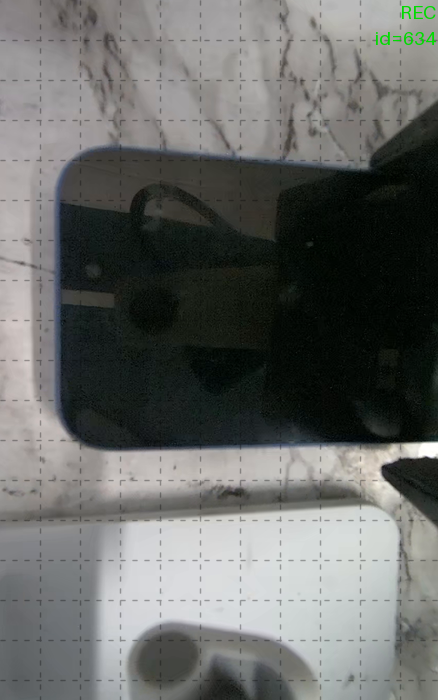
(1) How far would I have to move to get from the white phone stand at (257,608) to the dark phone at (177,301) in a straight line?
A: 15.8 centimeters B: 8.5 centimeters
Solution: B: 8.5 centimeters
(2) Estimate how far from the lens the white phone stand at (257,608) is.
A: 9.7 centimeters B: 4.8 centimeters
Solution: A: 9.7 centimeters
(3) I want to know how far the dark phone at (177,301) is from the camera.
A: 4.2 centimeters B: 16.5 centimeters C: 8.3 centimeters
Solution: C: 8.3 centimeters
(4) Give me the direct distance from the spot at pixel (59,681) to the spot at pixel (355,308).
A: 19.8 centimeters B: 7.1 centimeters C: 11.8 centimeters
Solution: C: 11.8 centimeters
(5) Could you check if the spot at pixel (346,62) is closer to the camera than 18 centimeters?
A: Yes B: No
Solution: A: Yes
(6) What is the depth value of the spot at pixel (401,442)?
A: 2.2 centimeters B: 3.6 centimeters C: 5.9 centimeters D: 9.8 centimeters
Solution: D: 9.8 centimeters
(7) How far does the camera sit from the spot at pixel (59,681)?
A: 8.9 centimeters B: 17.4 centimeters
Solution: A: 8.9 centimeters
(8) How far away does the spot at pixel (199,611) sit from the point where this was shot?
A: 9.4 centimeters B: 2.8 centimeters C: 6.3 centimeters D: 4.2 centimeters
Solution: A: 9.4 centimeters
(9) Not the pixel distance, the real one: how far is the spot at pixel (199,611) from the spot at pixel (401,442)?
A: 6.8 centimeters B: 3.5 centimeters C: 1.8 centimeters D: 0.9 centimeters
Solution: A: 6.8 centimeters
